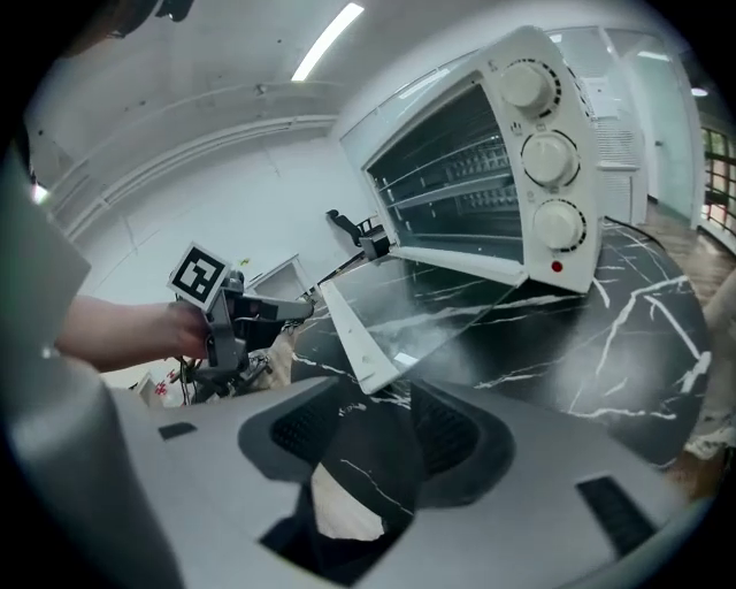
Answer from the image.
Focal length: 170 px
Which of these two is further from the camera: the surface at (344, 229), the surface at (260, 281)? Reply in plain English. For the surface at (344, 229) versus the surface at (260, 281), the deeper object is the surface at (344, 229).
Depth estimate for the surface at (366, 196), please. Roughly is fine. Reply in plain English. Relative to the camera, the surface at (366, 196) sits at a depth of 3.5 meters.
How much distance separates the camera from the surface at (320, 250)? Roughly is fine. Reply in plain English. The image puts the surface at (320, 250) at a depth of 3.1 meters.
